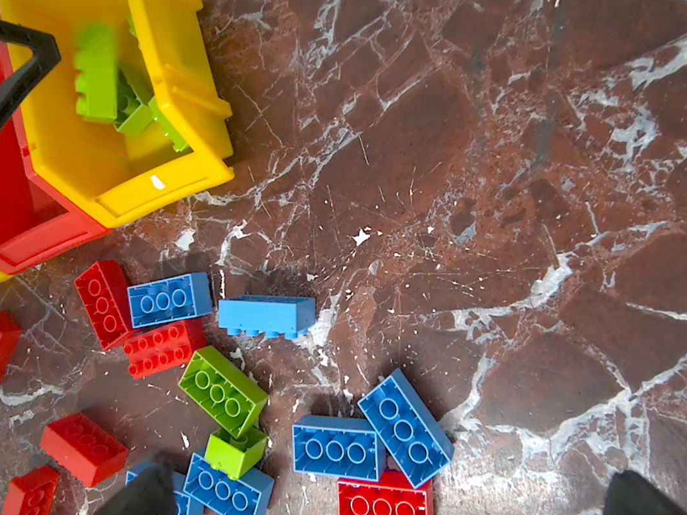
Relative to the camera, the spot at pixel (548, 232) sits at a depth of 27.5 centimetres.
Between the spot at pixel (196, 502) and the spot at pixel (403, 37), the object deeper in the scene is the spot at pixel (196, 502).
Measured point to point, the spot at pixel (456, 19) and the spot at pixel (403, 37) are 3.8 centimetres apart.
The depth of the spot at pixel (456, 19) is 29.2 centimetres.
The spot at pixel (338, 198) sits 33.1 centimetres from the camera.
